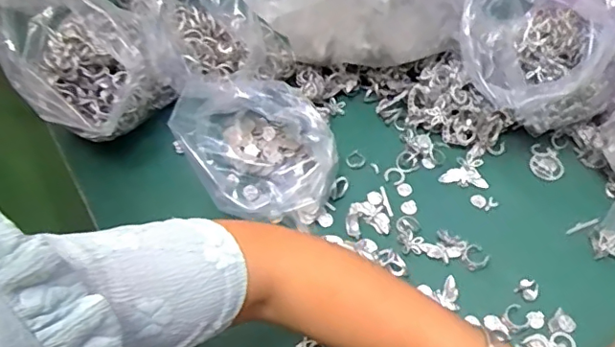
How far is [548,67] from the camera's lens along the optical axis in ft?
1.809

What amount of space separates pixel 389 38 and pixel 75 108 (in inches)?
13.59

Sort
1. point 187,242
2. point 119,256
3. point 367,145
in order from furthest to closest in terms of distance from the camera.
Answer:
point 367,145, point 187,242, point 119,256

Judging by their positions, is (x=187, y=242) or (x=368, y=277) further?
(x=368, y=277)

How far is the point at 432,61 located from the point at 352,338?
37.6 cm

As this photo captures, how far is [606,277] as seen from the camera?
51.1 centimetres

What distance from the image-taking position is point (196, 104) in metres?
0.535

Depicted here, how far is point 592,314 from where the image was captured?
0.491 meters

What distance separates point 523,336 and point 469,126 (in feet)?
0.740

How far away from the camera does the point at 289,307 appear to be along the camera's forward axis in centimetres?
34.7

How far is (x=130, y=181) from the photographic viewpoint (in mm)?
615

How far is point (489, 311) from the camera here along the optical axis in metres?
0.494

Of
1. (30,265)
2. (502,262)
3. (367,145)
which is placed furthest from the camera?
(367,145)

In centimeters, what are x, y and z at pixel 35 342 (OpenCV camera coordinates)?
(-11.6, 7.2, 23.2)

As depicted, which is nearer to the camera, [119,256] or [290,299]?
[119,256]

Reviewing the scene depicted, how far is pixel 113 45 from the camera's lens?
1.807 ft

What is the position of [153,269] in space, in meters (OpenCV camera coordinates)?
(-0.083, 0.052, 0.292)

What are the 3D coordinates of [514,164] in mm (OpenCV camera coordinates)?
(225, -10, 589)

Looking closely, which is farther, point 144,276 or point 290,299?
point 290,299

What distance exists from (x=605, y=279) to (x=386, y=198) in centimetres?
21.8

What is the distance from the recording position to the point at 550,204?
22.07 inches

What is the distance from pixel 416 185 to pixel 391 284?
23.6cm

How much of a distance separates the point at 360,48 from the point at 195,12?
0.628ft
